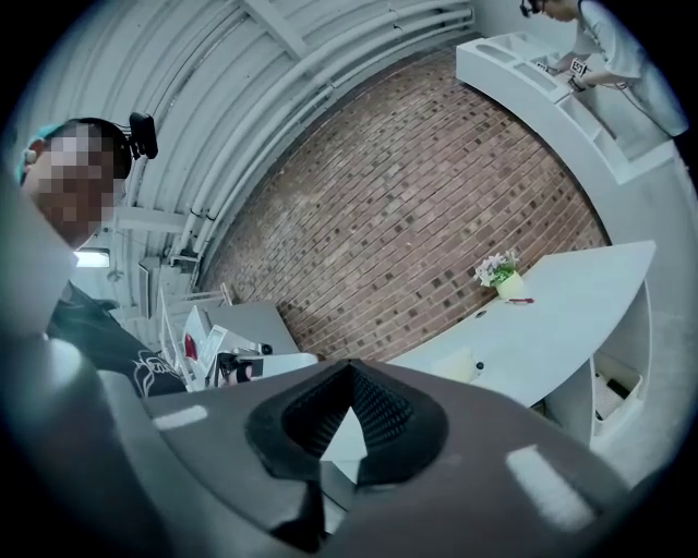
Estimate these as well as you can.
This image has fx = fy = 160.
**distance camera the spot at pixel 229,239
A. 77.6 cm B. 151.1 cm**
B

**What is the depth separation between the spot at pixel 350,155 and the spot at pixel 235,207, the farther of the two?
A. 49.3 cm B. 107.9 cm C. 236.1 cm D. 516.5 cm**
A

**Looking at this photo, what's the depth of the spot at pixel 248,148?
A. 97.0 cm B. 172.8 cm C. 547.7 cm D. 307.6 cm**
A

**the depth at the spot at pixel 297,187?
A. 49.9 cm B. 112.7 cm C. 75.0 cm**
B

**Which of the spot at pixel 399,288 or the spot at pixel 314,273 is the shorter distance from the camera?
A. the spot at pixel 314,273 B. the spot at pixel 399,288**
B

**How much is the distance from the spot at pixel 235,207 to the spot at pixel 314,273?
A. 215.2 cm B. 124.7 cm**
B

